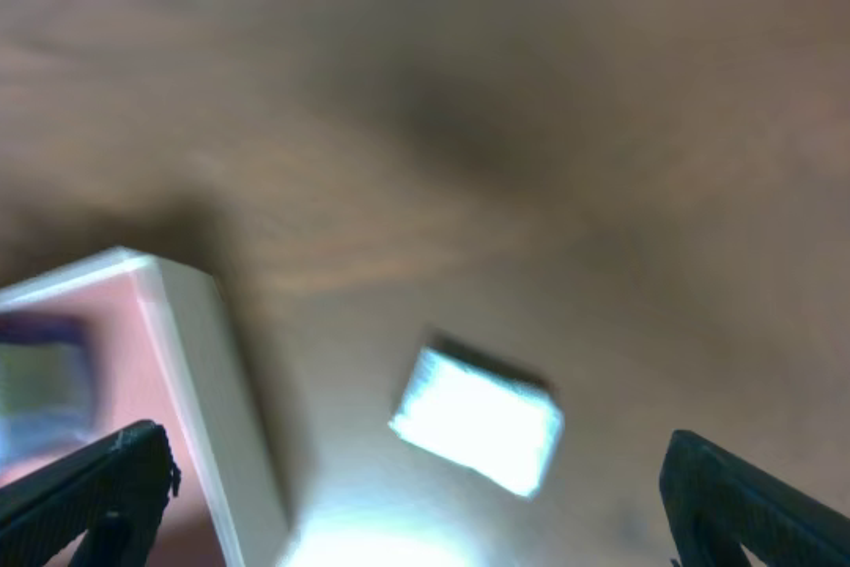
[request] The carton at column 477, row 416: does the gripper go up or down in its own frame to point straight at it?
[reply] down
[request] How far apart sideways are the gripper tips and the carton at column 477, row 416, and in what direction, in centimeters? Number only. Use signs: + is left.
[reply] -4.4
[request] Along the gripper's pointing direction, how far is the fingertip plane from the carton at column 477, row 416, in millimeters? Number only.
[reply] 198
